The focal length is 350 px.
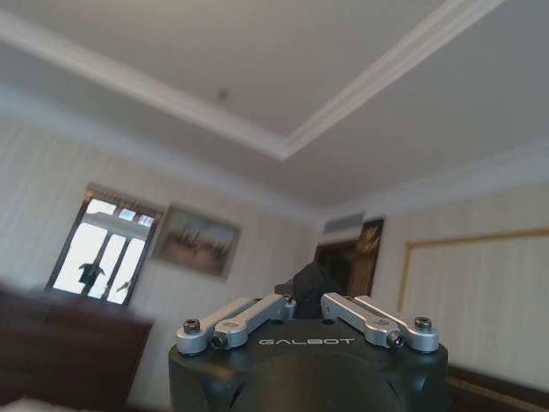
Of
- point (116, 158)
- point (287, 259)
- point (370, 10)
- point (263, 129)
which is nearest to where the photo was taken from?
point (370, 10)

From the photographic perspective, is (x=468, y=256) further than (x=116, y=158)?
No

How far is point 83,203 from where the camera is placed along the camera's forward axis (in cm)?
308.9

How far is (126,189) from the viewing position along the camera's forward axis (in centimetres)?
326.7

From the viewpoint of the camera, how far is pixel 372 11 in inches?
62.79

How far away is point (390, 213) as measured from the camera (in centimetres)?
308.6

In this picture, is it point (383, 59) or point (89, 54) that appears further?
point (89, 54)

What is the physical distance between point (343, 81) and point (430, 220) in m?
1.29

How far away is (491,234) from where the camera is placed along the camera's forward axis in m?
2.15

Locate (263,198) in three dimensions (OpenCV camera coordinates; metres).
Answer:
(-0.117, -0.078, 3.864)

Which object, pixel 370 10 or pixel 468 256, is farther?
pixel 468 256

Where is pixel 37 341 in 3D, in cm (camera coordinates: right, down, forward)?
(-168.9, 96.5, 245.2)

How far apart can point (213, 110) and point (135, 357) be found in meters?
2.03

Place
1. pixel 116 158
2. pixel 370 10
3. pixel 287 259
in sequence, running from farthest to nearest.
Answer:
1. pixel 287 259
2. pixel 116 158
3. pixel 370 10

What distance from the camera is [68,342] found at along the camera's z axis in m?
2.53

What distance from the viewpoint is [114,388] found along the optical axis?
103.22 inches

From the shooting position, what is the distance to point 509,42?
147.2cm

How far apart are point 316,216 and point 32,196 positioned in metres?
2.80

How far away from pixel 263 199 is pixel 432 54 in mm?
2503

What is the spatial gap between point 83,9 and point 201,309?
258.6cm

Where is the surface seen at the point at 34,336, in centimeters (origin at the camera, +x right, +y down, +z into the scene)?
(-170.9, 92.8, 245.5)

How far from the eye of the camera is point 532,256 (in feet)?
6.20

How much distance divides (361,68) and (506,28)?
2.327 ft
